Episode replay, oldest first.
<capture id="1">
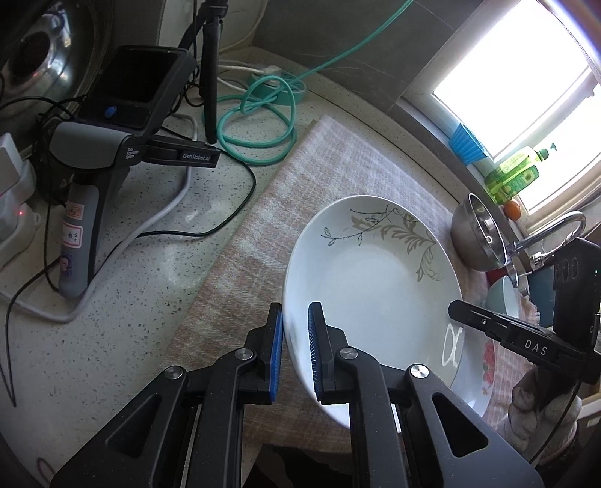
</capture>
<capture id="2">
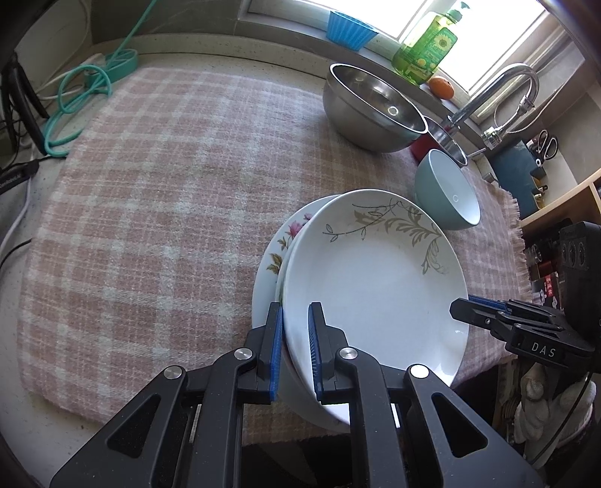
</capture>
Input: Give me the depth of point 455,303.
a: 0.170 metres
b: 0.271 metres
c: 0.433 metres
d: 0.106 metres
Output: a
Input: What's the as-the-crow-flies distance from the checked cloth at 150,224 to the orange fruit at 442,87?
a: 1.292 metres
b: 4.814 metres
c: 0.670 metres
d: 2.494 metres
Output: c
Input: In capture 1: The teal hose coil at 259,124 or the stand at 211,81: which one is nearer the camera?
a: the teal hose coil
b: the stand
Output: b
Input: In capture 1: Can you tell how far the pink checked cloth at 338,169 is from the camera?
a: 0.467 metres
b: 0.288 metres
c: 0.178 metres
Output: b
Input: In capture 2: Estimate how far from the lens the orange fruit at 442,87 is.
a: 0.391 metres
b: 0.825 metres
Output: a
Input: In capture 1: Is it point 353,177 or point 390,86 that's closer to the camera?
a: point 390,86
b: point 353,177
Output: b
